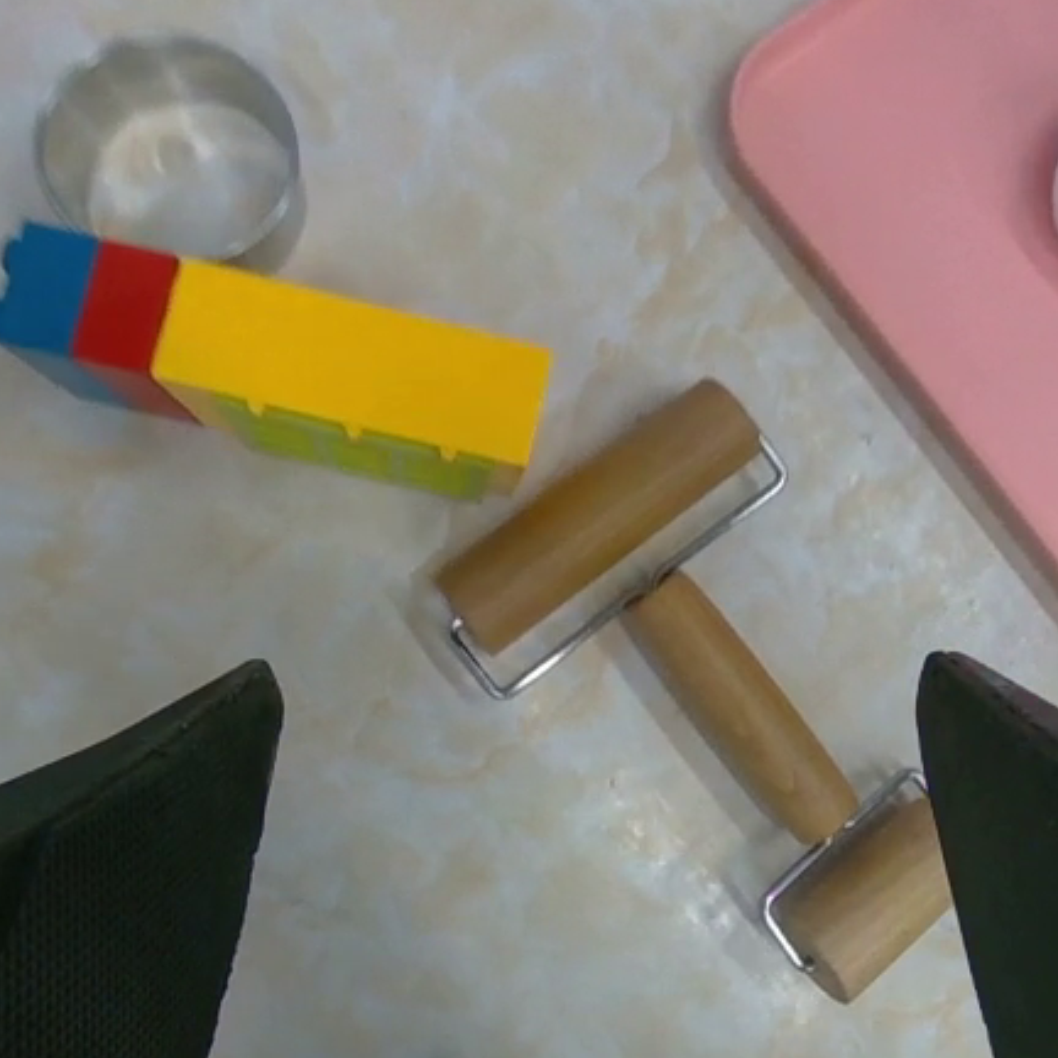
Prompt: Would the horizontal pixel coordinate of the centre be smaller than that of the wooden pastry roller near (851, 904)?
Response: yes

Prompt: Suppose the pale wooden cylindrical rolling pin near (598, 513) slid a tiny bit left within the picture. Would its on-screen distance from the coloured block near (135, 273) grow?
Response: no

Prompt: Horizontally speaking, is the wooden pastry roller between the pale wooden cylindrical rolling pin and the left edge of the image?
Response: no

